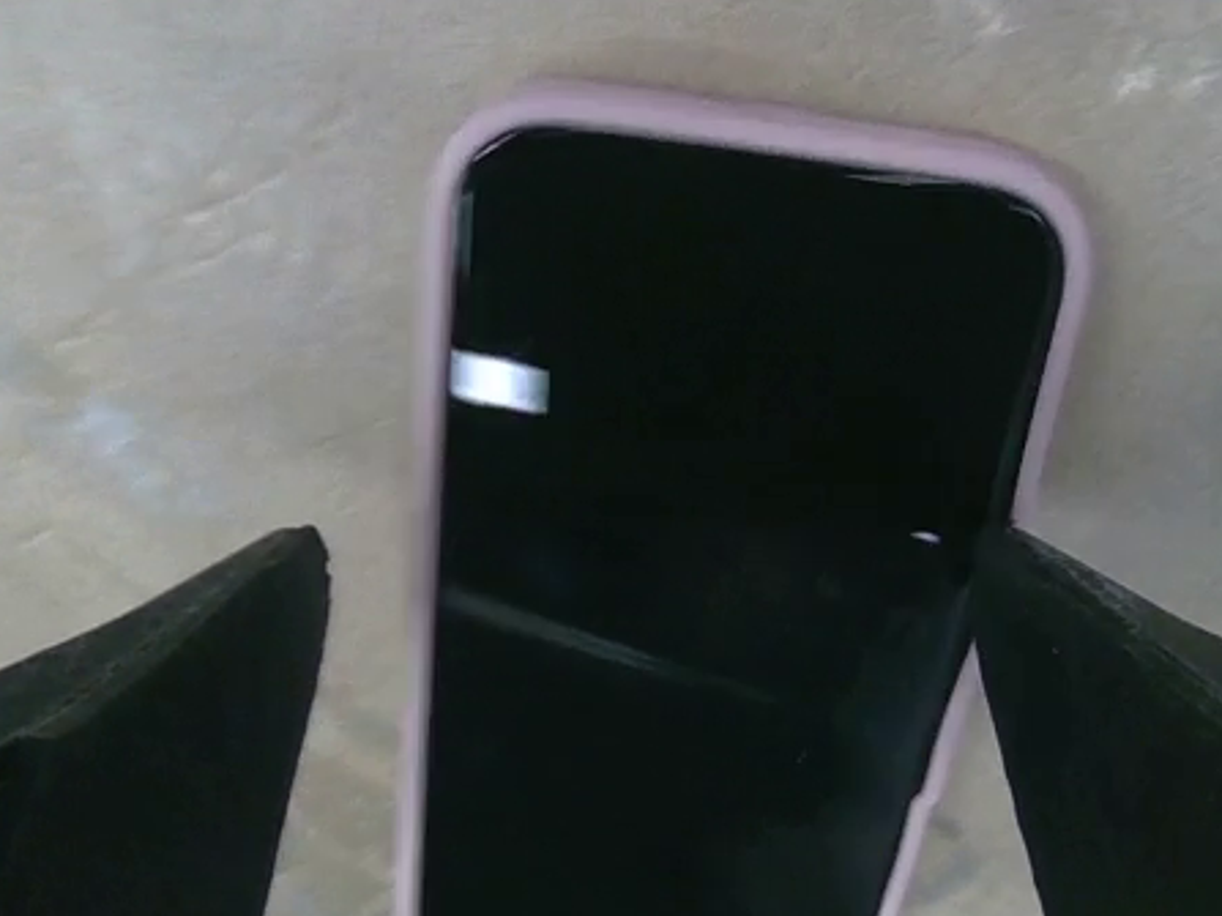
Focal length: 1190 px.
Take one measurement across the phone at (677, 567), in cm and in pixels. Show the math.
Physical size: about 7.0 cm
Opposite edges: (426, 537), (958, 602)
Size in the image = sqrt((958 - 426)^2 + (602 - 537)^2) = 536 px
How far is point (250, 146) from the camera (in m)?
0.151
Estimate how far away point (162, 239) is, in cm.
15.7
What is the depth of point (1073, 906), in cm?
11.6
